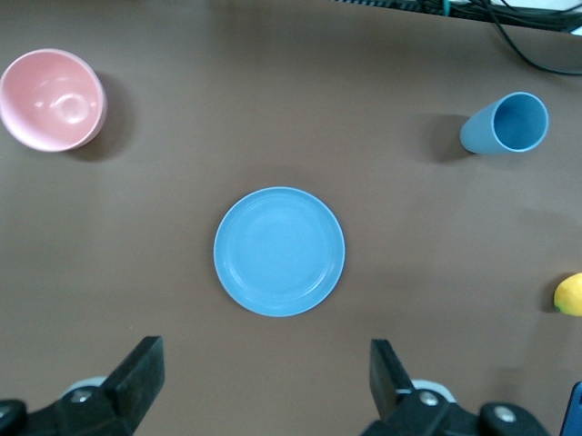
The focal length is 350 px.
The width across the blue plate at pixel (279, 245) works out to 19.9 cm.
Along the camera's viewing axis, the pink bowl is 51.4 cm out.
